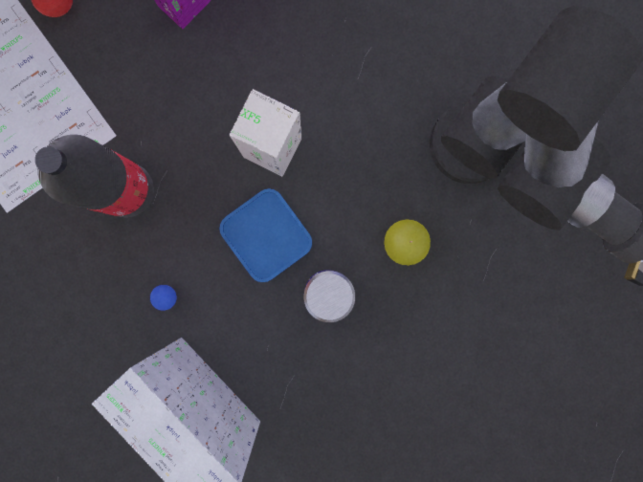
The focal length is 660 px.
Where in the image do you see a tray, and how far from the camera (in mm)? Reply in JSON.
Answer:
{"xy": [265, 235], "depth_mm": 1049}

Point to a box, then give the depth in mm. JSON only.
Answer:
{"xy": [267, 132], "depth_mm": 865}

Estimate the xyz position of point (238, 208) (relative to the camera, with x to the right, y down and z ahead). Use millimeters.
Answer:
(-131, -52, 1042)

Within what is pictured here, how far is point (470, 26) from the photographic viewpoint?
1.068 meters

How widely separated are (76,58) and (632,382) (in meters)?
1.036

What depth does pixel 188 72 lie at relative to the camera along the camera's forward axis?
3.471 feet

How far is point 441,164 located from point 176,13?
46.7 centimetres

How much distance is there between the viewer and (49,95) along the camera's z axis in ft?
3.454

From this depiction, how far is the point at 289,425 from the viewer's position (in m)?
1.043

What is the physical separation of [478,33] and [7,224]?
816mm

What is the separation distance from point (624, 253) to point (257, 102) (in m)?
0.526

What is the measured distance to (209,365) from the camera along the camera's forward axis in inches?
41.10

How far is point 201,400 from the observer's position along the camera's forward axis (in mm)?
873

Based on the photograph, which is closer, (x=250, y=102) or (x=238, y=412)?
(x=250, y=102)

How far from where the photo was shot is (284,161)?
0.974 meters

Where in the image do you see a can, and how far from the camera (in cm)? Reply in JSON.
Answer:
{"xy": [329, 295], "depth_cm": 94.1}

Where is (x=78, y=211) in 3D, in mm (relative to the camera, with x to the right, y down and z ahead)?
(-385, -46, 1048)

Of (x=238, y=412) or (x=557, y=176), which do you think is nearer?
(x=557, y=176)

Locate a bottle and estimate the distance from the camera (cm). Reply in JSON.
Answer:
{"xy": [93, 177], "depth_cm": 79.8}

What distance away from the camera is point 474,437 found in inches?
41.24
